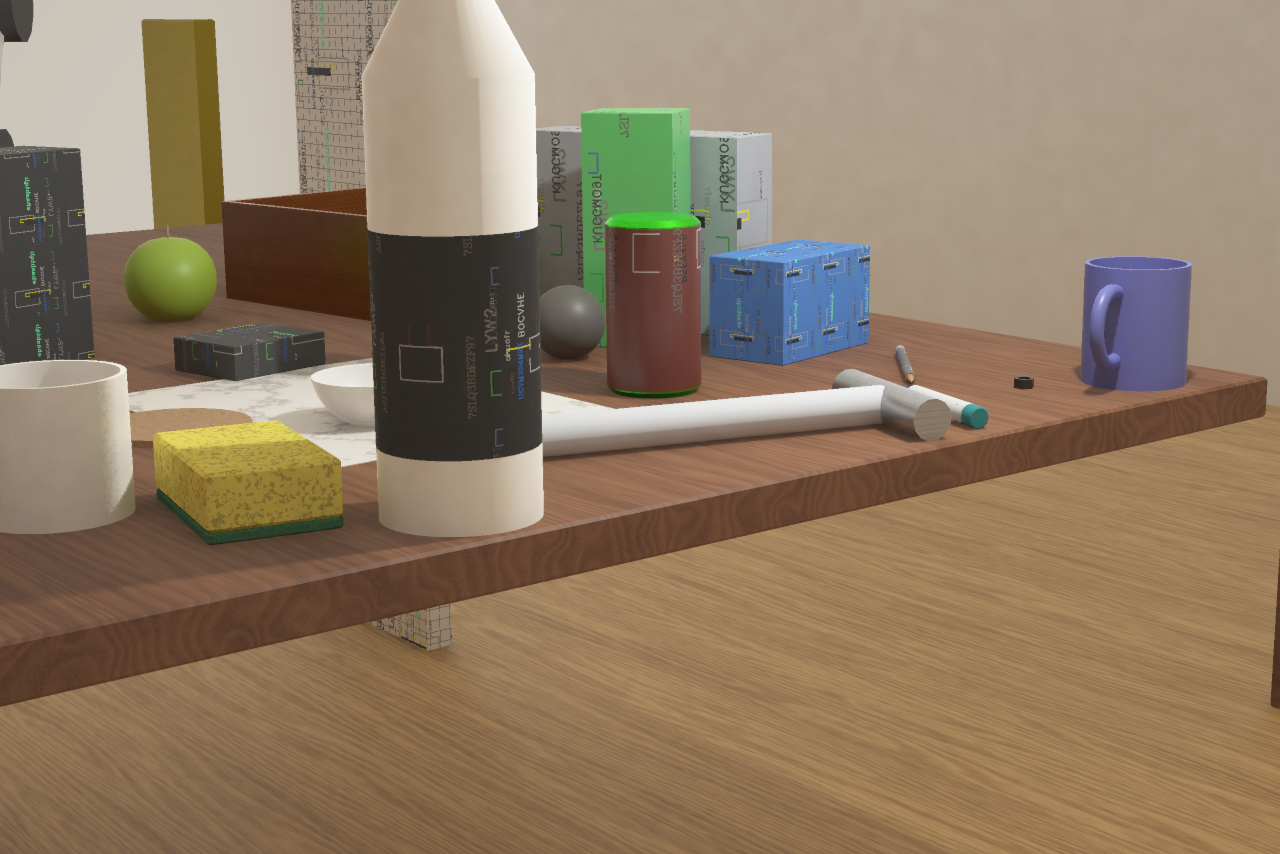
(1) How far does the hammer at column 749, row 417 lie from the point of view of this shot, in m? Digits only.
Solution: 1.23
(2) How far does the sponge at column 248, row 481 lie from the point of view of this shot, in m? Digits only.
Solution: 1.01
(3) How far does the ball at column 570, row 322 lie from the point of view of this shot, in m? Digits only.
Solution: 1.48
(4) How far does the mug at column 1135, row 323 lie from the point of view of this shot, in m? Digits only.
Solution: 1.37
